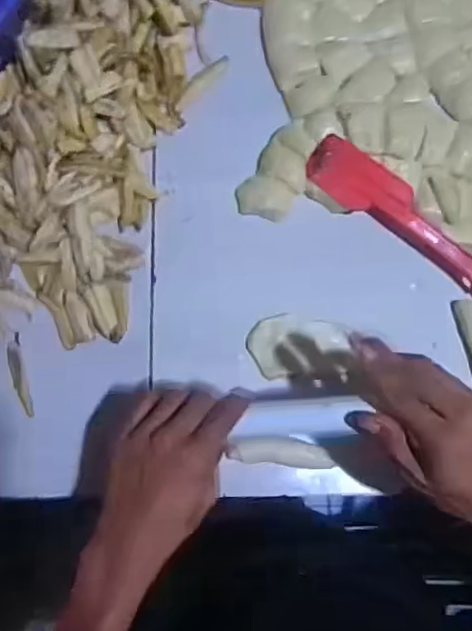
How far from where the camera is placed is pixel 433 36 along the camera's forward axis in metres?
0.569

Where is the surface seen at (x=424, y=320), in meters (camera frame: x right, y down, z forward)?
(0.191, 0.005, 0.611)

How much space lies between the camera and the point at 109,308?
0.516 meters

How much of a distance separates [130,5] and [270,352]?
341 mm

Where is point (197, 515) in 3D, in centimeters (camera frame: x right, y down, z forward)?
(-2.6, 13.8, 40.4)

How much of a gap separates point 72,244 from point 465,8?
430 millimetres

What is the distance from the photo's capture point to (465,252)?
1.762ft

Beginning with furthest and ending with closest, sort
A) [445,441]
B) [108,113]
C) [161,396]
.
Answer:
1. [108,113]
2. [161,396]
3. [445,441]

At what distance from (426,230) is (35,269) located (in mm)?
350

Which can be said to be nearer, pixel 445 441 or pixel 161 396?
pixel 445 441

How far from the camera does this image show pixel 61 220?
1.645 feet

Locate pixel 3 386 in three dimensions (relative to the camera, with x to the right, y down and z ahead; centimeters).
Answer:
(-20.6, 6.3, 51.6)

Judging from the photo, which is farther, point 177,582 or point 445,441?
point 177,582

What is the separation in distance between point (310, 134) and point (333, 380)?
0.224m

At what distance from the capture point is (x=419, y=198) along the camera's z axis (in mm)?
554

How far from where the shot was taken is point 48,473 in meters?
0.547

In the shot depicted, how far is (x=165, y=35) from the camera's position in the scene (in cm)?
55.0

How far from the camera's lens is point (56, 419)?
0.562m

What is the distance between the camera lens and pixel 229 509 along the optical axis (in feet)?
1.627

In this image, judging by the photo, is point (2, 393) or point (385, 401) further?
point (2, 393)

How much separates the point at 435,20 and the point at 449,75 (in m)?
0.053

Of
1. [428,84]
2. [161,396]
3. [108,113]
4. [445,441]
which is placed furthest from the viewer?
[428,84]

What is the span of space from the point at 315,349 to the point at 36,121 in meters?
0.306
